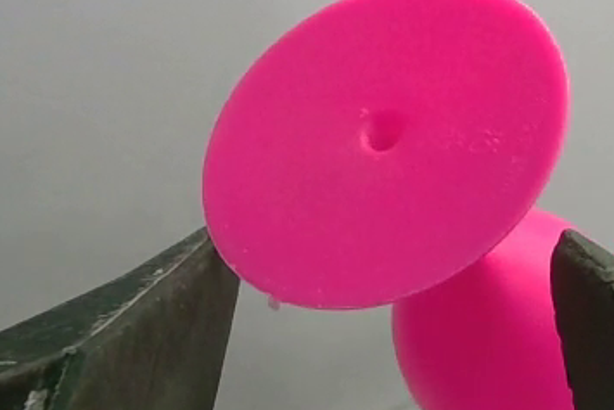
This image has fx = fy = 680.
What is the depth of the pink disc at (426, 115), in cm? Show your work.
True size ≈ 7.2 cm
Edge pixels: (220, 254), (549, 34)
Size in the image = √((549 − 220)² + (254 − 34)²) = 396 px
Distance = focal length × true size / size in the image = 680 × 7.2 / 396 = 12.4 cm
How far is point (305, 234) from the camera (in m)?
0.120
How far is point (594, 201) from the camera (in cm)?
54.3
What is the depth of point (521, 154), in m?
0.112
